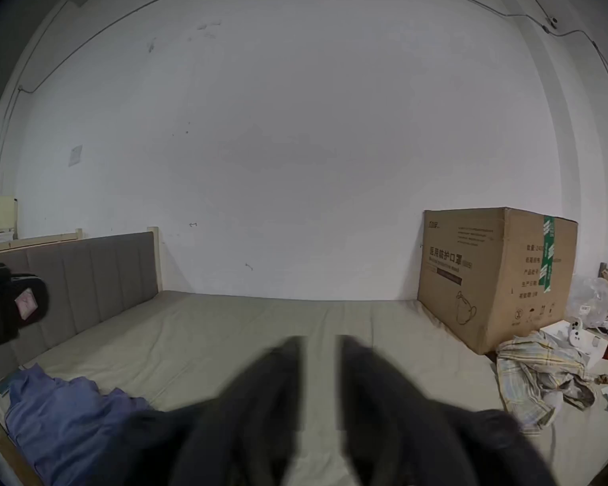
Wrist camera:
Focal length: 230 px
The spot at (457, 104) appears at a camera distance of 98.4 cm.
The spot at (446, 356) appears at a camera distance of 56.7 cm.
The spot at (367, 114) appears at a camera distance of 104.8 cm.
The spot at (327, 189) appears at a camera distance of 110.8 cm.
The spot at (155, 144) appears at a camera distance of 112.2 cm.
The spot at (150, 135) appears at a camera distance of 111.7 cm.
